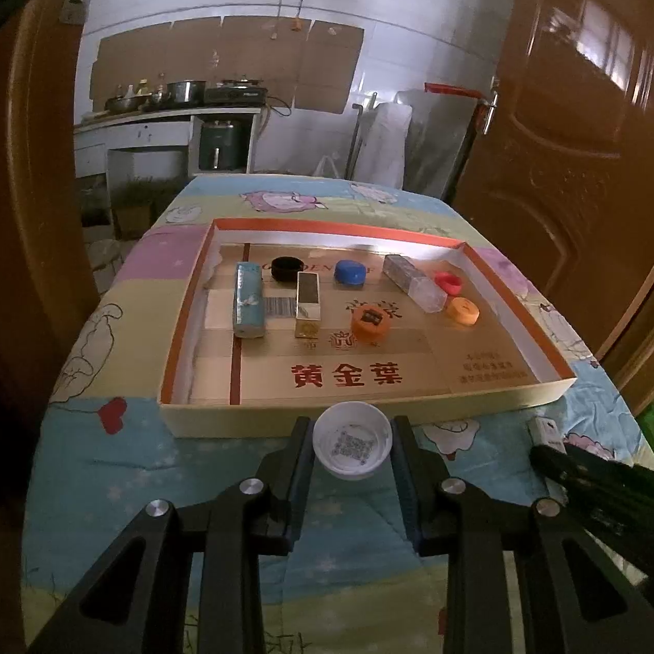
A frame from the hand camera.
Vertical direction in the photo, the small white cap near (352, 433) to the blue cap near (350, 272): up.
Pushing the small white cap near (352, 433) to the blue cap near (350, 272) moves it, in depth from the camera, farther
